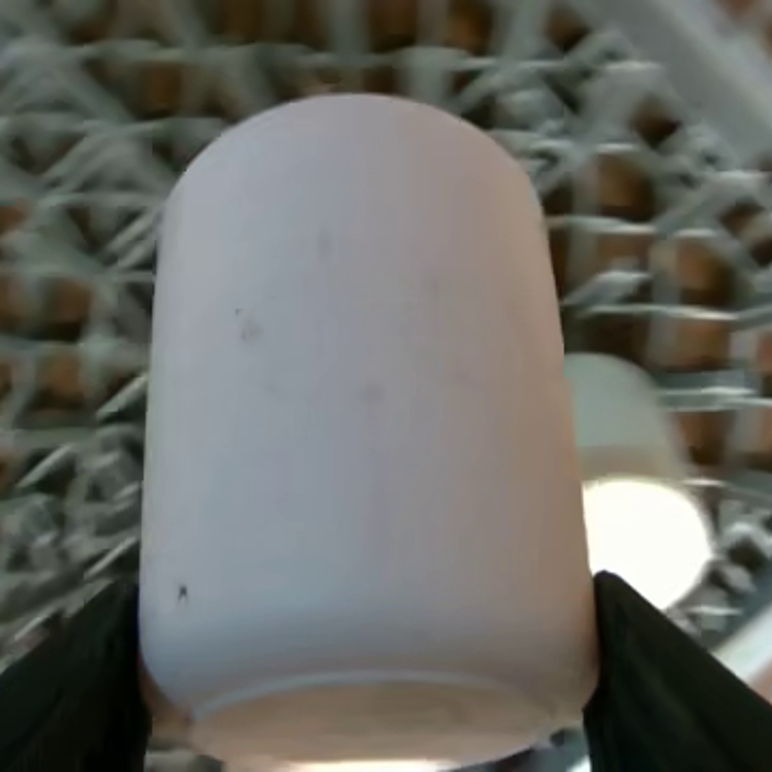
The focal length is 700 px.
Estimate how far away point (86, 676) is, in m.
0.074
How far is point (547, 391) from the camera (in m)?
0.091
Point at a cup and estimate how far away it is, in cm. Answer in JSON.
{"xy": [354, 387], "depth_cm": 7.8}
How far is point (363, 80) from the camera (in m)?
0.333
